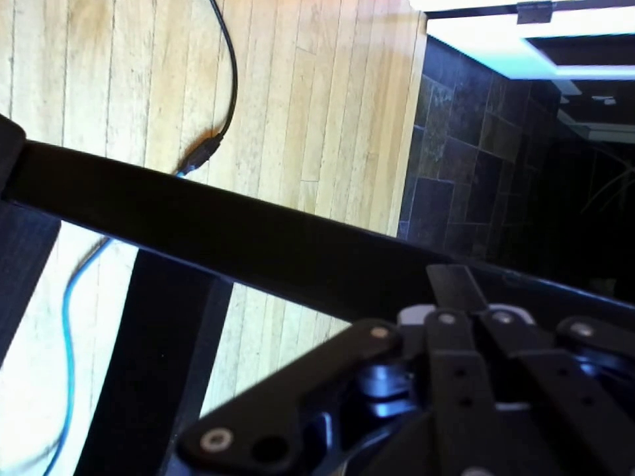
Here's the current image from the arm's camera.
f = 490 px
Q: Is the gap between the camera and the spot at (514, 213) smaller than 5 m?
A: yes
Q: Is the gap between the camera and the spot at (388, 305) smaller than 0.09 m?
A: no
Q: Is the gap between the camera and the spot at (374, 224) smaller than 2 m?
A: yes
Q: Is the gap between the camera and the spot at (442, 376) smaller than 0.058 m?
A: no
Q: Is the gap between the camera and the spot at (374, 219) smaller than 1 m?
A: no
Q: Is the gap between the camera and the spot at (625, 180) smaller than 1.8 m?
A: no
